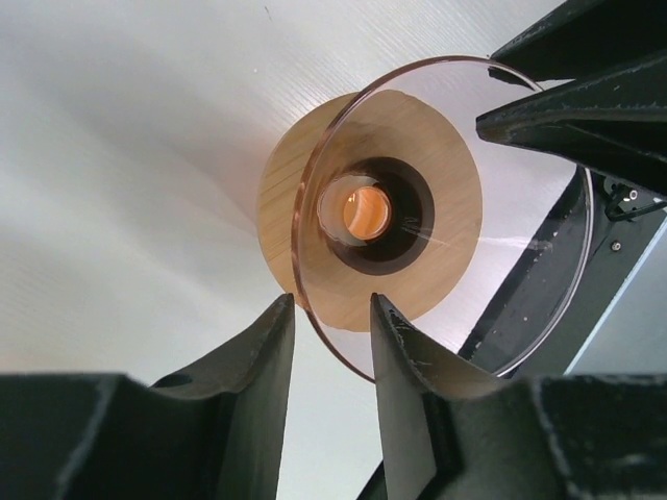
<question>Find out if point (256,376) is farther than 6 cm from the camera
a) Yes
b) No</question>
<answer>a</answer>
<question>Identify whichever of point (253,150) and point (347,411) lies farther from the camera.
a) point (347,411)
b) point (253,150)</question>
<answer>a</answer>
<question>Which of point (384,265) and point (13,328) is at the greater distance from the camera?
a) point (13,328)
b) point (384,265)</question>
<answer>a</answer>
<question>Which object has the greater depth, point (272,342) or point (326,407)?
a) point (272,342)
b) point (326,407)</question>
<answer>b</answer>
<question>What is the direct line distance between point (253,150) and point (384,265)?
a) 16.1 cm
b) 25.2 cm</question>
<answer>a</answer>
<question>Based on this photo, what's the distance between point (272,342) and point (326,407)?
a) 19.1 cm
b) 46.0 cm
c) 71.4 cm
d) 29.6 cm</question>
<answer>d</answer>
